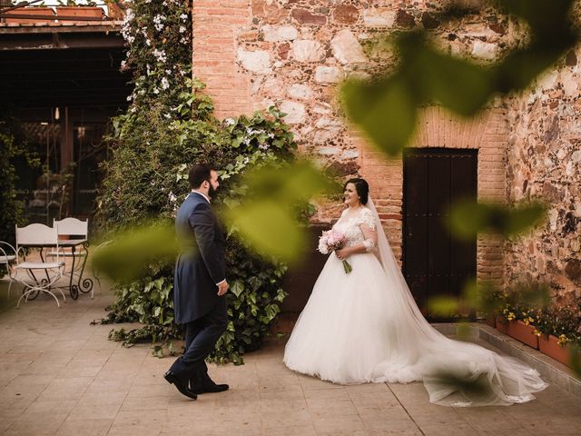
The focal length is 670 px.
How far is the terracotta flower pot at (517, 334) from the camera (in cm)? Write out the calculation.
Endpoints: (495, 318), (538, 341)
Physical span ≈ 40.3 cm
Span in the image = √((538 − 495)² + (341 − 318)²) = 49 px
Distance = focal length × physical span / span in the image = 670 × 40.3 / 49 = 551.0 cm
